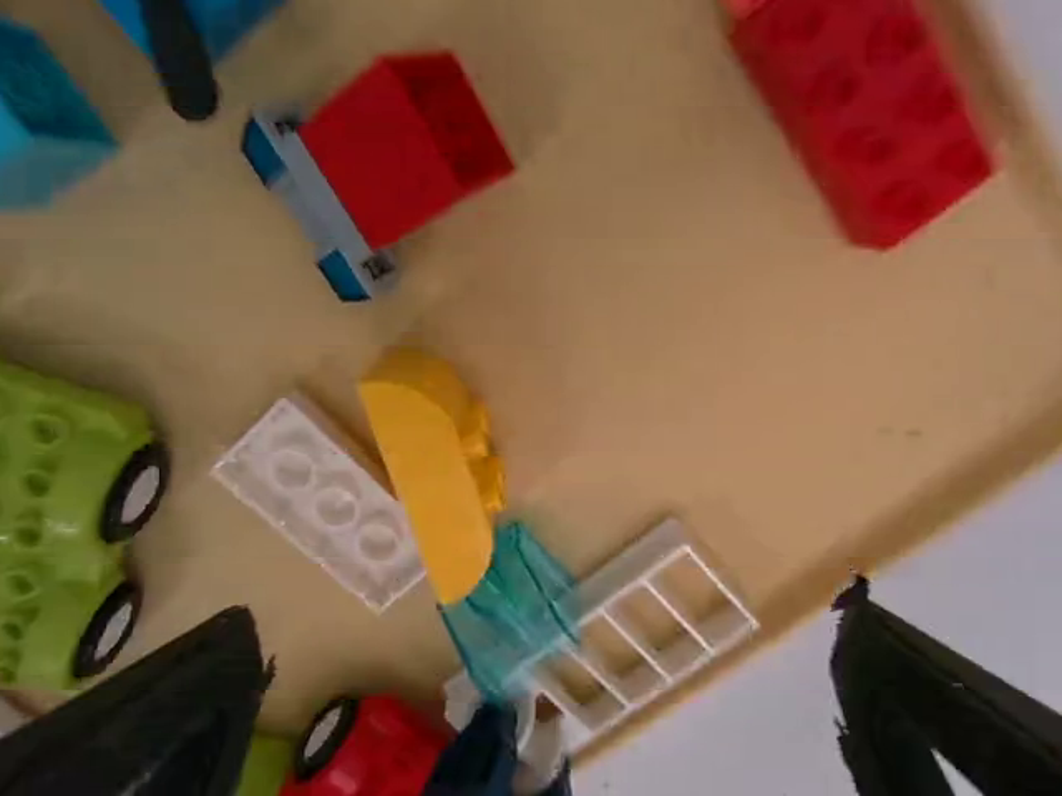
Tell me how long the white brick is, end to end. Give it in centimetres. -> 6.4
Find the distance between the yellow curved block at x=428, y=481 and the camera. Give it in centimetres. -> 16.2
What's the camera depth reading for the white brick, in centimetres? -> 18.4
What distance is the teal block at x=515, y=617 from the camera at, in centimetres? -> 18.7
